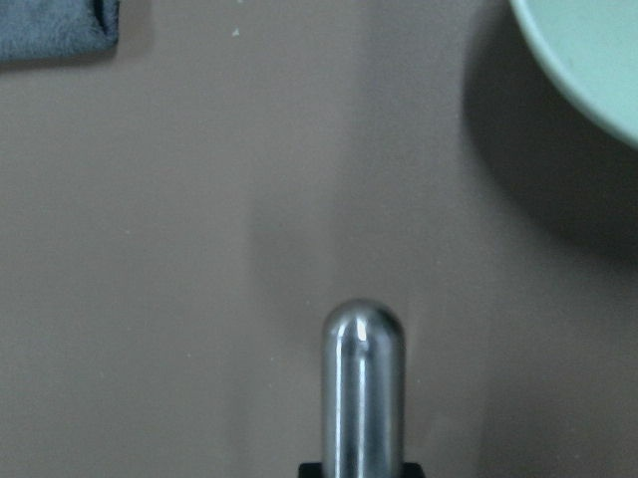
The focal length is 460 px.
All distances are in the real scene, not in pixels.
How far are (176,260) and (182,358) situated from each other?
0.044m

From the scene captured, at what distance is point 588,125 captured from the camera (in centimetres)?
15.2

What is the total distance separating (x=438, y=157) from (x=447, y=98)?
0.071 feet

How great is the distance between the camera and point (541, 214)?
158 millimetres

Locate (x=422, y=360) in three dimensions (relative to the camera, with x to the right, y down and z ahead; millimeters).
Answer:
(38, 46, 171)

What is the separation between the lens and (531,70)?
0.516 ft

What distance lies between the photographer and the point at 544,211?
0.158m

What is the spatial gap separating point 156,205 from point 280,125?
0.226 ft

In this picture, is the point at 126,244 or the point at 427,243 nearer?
the point at 427,243

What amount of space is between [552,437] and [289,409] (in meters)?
0.098

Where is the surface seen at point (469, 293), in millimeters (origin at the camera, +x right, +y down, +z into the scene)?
(54, 20, 166)

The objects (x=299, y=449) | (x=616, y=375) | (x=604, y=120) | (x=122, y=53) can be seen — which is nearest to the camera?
(x=604, y=120)

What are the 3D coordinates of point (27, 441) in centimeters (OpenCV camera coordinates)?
(-15.2, 10.6, 23.9)

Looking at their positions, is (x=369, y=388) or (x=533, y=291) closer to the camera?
(x=369, y=388)

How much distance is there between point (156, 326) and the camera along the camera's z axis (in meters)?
0.211

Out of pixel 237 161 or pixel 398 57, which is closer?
pixel 398 57

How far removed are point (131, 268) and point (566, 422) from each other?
0.188 meters

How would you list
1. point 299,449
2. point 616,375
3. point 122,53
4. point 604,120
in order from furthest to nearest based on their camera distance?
point 122,53, point 299,449, point 616,375, point 604,120

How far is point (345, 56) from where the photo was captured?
0.177 metres

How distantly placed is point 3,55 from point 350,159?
0.586ft

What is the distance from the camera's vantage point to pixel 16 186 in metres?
0.234

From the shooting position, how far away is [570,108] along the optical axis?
6.06 inches

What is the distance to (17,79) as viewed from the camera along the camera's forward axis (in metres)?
0.231
